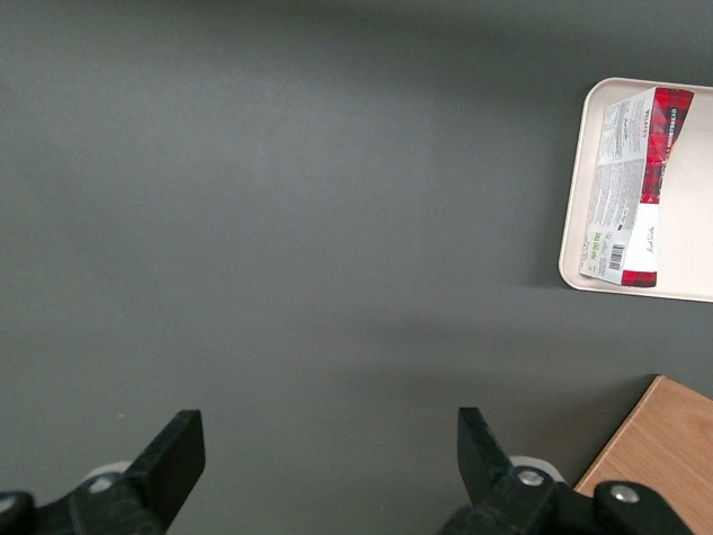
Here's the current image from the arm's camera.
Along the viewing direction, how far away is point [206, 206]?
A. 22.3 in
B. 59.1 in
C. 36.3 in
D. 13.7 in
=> A
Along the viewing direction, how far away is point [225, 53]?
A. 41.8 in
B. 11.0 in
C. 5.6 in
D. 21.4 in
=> D
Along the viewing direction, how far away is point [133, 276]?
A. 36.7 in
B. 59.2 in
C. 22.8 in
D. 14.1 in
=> C
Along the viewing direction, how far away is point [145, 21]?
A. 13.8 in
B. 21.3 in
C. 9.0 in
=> B
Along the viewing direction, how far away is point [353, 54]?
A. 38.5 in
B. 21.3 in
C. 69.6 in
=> B
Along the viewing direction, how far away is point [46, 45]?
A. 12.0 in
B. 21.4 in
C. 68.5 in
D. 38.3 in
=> B
